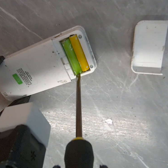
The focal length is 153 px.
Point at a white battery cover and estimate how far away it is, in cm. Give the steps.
Pixel: (148, 46)
Opposite edges: (132, 44), (164, 48)
Span in the image = sqrt((164 - 132)**2 + (48 - 44)**2) = 32 px
Real span ~ 3.7 cm
Depth = focal length * real span / span in the image = 153 * 3.7 / 32 = 17.7 cm
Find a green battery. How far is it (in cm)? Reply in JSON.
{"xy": [72, 58], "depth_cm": 18.1}
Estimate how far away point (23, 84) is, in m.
0.20
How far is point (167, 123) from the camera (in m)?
0.20
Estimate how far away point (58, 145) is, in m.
0.24
